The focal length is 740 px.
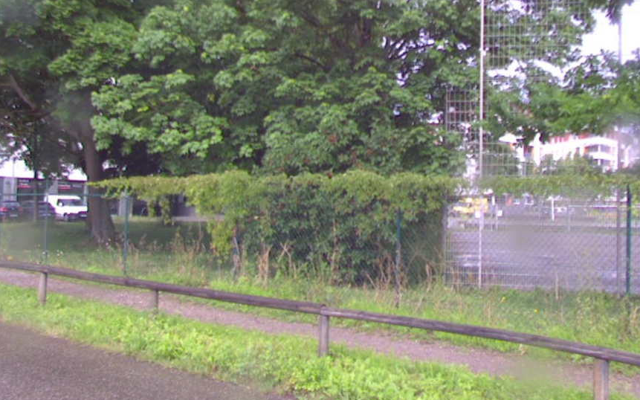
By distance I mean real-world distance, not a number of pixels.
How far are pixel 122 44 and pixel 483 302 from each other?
9946mm

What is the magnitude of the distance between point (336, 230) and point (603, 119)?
212 inches

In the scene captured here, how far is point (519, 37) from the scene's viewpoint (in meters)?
16.3

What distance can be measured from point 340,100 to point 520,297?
519 centimetres

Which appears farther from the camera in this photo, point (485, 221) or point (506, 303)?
point (485, 221)

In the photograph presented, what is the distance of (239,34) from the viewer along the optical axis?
15400 millimetres

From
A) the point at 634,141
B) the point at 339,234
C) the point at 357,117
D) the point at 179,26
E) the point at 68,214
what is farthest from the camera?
the point at 68,214

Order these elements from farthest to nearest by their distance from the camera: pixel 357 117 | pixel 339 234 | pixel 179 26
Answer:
pixel 179 26 > pixel 357 117 > pixel 339 234

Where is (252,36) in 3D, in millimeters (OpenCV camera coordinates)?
(-1293, -3093, 14327)

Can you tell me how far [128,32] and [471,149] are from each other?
27.9ft

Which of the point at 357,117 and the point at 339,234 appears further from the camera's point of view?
the point at 357,117

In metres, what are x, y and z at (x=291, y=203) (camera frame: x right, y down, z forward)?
(-0.50, 0.06, 13.10)

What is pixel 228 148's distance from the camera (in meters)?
15.6

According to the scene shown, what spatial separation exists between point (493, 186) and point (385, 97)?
21.3 feet

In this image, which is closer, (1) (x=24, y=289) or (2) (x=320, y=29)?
(1) (x=24, y=289)

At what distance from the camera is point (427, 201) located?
29.6 ft

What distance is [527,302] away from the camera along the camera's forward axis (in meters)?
12.4

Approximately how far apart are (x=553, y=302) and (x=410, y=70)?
6.04 meters

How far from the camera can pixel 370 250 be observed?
1567 cm

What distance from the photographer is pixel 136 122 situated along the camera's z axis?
18166 millimetres

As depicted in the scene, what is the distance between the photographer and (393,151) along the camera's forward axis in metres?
13.5

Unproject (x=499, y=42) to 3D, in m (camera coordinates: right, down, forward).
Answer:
(4.23, -3.61, 17.24)

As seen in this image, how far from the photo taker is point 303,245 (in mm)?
13730
